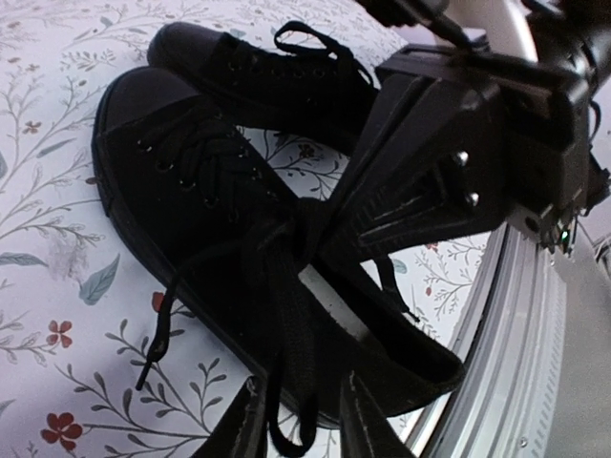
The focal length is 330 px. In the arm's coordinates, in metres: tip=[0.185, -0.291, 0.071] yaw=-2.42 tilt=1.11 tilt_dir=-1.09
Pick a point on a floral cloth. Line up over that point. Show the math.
Floral cloth: at (79, 301)
Spot straight below the gripper: (303, 389)
Gap right in the image ~ -0.089 m
Gap up in the image ~ 0.033 m
Image right, in the arm's axes = (cos(yaw), sin(yaw)) = (cos(-2.42), sin(-2.42)) = (-0.751, -0.661)
Image up, in the arm's axes = (-sin(yaw), cos(yaw)) = (0.661, -0.751)
Move = gap right * image right + gap up * image up = -0.089 * (-0.751, -0.661) + 0.033 * (0.661, -0.751) = (0.089, 0.034) m
Goal = tip + move = (0.185, -0.291) + (0.089, 0.034) = (0.274, -0.257) m
Length of the move = sqrt(0.089**2 + 0.034**2) = 0.095 m
Lined up to begin with (within 0.02 m)? 0.095 >= 0.02, so no
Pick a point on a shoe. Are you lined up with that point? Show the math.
Shoe: at (304, 93)
Spot straight below the gripper: (303, 389)
Gap right in the image ~ 0.011 m
Gap up in the image ~ 0.197 m
Image right, in the arm's axes = (cos(yaw), sin(yaw)) = (cos(-2.42), sin(-2.42)) = (-0.751, -0.661)
Image up, in the arm's axes = (-sin(yaw), cos(yaw)) = (0.661, -0.751)
Move = gap right * image right + gap up * image up = 0.011 * (-0.751, -0.661) + 0.197 * (0.661, -0.751) = (0.122, -0.155) m
Goal = tip + move = (0.185, -0.291) + (0.122, -0.155) = (0.307, -0.446) m
Length of the move = sqrt(0.122**2 + (-0.155)**2) = 0.197 m
Lined up (within 0.02 m)? 0.197 >= 0.02, so no
